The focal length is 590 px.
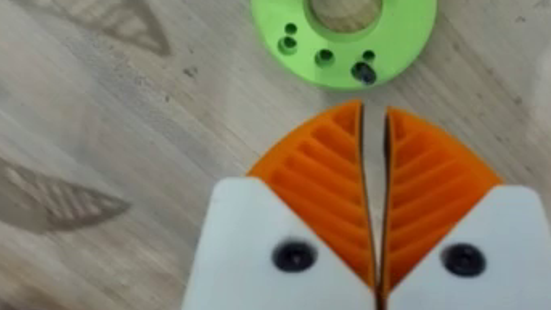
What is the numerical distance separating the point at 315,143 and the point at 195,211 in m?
0.200

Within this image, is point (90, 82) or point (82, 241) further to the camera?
point (82, 241)

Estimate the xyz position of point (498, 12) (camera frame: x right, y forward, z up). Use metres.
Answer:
(0.112, 0.279, 0.072)

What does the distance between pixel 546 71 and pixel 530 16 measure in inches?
1.23

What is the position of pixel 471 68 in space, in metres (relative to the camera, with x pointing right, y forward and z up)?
(0.102, 0.294, 0.045)

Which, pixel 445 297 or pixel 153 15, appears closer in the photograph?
pixel 445 297

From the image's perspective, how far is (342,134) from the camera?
175 mm

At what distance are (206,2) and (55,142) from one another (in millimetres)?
124

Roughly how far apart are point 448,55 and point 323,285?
196 mm

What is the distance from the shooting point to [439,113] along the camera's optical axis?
30.8 cm

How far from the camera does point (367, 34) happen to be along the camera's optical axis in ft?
0.919

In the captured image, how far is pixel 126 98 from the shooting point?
33.5 centimetres

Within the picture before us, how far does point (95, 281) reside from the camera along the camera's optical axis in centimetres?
39.9

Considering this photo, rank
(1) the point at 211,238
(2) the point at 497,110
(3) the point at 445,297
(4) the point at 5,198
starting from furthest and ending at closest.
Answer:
(4) the point at 5,198
(2) the point at 497,110
(1) the point at 211,238
(3) the point at 445,297

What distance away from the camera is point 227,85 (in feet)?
1.055

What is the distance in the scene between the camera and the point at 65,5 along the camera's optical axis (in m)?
0.315

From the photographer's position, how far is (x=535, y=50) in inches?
11.19

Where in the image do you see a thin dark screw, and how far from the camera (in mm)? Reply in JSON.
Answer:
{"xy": [367, 76], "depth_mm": 288}
